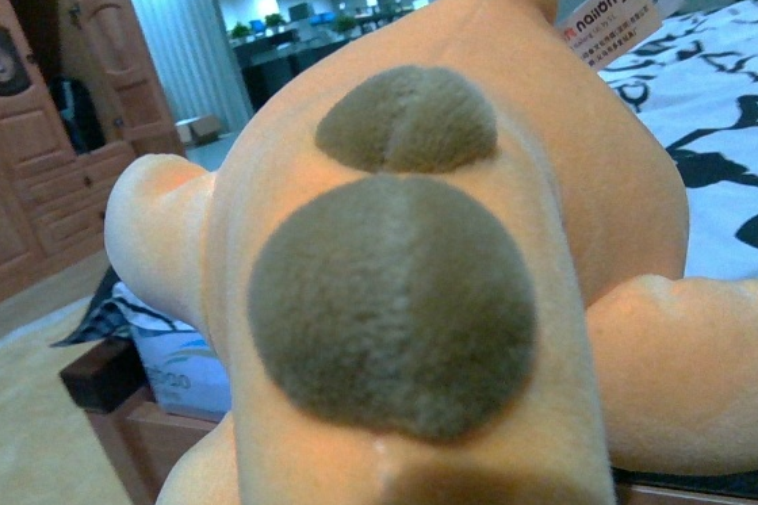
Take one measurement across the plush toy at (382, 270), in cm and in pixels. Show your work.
True span ≈ 13.6 cm
Opposite edges: (118, 270), (681, 270)
Span in the image = 681 - 118 = 563 px
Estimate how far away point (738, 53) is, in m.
0.65
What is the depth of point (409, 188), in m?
0.06
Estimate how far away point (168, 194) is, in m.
0.14
